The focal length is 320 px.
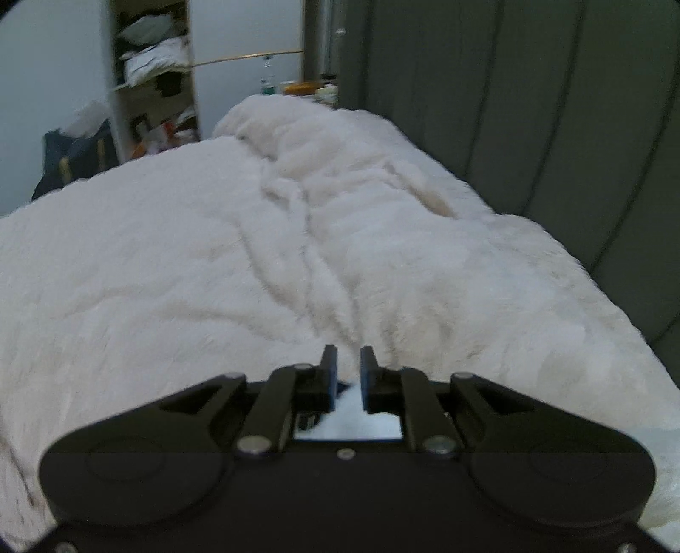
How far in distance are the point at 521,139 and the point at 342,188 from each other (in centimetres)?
34.5

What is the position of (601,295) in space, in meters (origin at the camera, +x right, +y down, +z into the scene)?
(0.348, 0.020, 0.332)

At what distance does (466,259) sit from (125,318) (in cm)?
46.0

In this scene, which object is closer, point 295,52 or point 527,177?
point 527,177

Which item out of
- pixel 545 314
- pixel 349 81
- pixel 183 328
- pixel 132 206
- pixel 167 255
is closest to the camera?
pixel 545 314

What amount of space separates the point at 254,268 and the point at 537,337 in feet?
1.21

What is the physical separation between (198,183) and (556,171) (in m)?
0.70

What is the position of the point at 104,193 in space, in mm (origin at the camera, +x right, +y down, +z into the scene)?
(-608, -218, 589)

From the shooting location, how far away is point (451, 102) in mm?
597

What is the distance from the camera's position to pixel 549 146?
42.2 cm

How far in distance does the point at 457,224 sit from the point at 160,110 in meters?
1.60

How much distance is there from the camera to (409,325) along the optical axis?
1.020ft

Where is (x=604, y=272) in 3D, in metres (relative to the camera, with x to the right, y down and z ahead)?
(0.393, -0.014, 0.368)

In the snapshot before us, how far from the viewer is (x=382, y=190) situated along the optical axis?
0.45 meters

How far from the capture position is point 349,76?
869mm

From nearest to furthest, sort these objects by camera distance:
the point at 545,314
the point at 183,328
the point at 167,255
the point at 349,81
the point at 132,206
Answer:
the point at 545,314
the point at 183,328
the point at 167,255
the point at 132,206
the point at 349,81

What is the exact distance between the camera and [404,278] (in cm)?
34.0

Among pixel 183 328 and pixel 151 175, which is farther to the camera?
pixel 151 175

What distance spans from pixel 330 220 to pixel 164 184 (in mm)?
438

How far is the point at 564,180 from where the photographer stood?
0.41m

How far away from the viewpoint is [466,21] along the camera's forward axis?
45.8 centimetres

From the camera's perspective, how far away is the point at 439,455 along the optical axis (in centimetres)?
5.3

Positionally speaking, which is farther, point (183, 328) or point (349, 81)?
point (349, 81)
